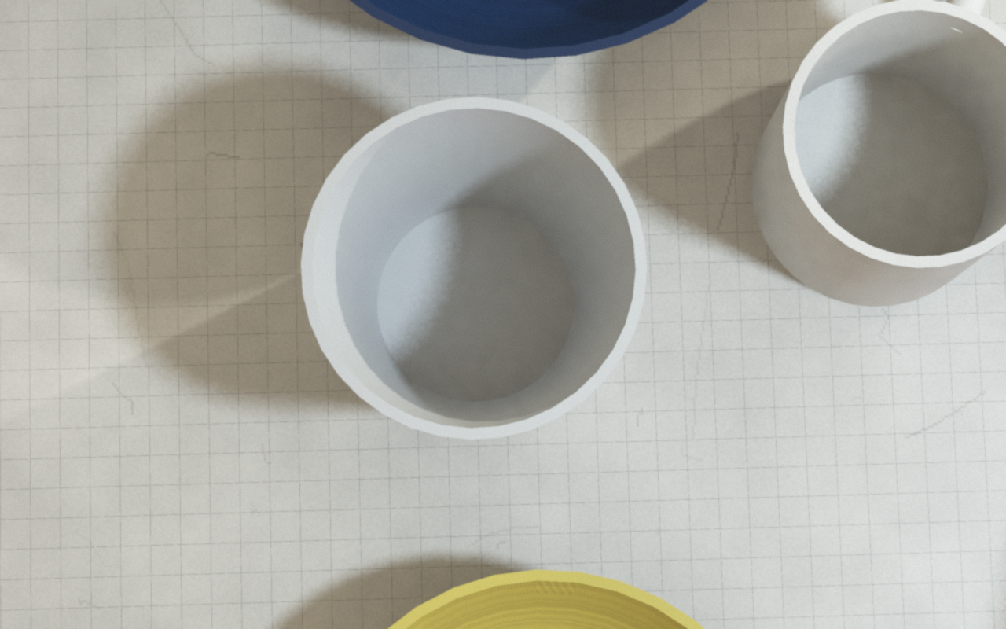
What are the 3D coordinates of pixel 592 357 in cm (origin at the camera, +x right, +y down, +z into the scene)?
(2.4, 1.2, 65.6)

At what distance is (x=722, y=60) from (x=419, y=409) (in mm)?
152

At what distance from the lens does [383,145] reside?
25.51 inches

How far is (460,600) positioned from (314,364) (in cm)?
9.0

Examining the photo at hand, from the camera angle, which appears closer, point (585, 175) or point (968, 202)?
point (585, 175)

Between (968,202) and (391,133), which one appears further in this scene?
(968,202)

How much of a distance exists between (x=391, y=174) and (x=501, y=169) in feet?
0.11

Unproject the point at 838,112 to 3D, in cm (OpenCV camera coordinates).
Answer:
(10.0, -6.0, 71.9)

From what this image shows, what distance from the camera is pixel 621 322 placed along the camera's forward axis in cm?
64.2

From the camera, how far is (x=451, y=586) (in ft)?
2.31

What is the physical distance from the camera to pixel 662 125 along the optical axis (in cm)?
72.2

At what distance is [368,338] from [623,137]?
10.1 cm

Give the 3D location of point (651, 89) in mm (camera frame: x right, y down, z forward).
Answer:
(44, -67, 723)

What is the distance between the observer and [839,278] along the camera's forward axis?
682 millimetres

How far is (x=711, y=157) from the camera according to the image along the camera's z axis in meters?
0.72

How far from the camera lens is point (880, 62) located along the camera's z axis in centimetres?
70.6

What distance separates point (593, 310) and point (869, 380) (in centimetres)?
9.0

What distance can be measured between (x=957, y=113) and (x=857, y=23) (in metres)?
0.09

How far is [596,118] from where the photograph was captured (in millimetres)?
722

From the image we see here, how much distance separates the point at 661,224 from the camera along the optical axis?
718mm
